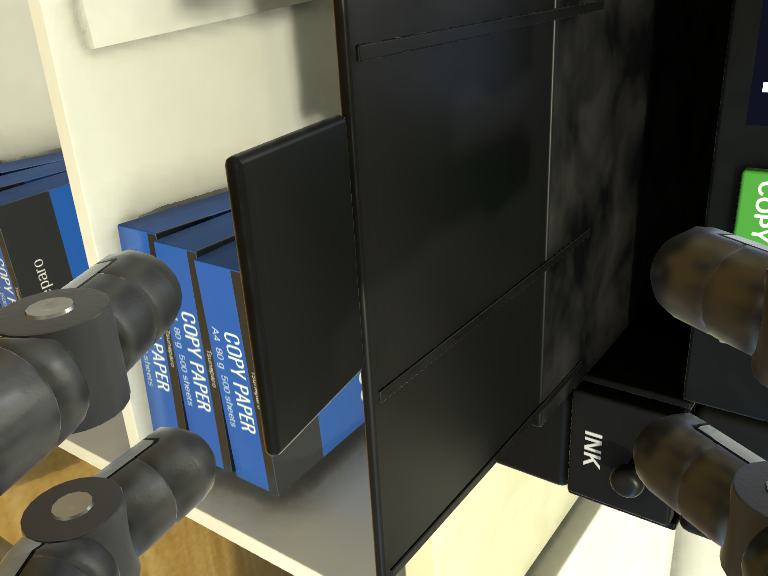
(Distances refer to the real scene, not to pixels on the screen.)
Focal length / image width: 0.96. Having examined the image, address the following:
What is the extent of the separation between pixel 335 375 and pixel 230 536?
50.6 centimetres

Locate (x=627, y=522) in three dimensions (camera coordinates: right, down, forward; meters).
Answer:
(0.258, 0.248, 0.781)

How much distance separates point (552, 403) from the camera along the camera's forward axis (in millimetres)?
338

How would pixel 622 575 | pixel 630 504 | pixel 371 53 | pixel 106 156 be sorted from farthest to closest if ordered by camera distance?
pixel 622 575
pixel 106 156
pixel 630 504
pixel 371 53

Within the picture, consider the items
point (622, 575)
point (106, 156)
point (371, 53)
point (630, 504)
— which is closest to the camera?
point (371, 53)

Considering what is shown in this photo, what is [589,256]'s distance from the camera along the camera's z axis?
0.341 meters

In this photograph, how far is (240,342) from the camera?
0.579 m

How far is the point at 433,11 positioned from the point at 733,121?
155mm

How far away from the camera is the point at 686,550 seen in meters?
1.047

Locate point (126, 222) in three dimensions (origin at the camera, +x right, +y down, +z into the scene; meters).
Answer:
(-0.222, -0.056, 0.636)

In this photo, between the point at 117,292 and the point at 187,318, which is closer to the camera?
the point at 117,292

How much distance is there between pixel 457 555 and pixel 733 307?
41.1 centimetres

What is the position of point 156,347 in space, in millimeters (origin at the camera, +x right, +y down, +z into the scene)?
(-203, 53, 657)

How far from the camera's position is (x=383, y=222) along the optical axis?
0.656ft

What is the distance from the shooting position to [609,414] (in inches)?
14.37

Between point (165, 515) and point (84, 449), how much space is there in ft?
2.255

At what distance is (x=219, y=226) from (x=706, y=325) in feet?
1.805

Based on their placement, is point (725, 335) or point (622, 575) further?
point (622, 575)

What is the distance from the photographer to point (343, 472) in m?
0.693

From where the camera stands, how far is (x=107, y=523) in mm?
118

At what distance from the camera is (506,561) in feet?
1.834

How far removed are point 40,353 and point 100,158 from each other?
1.829 feet
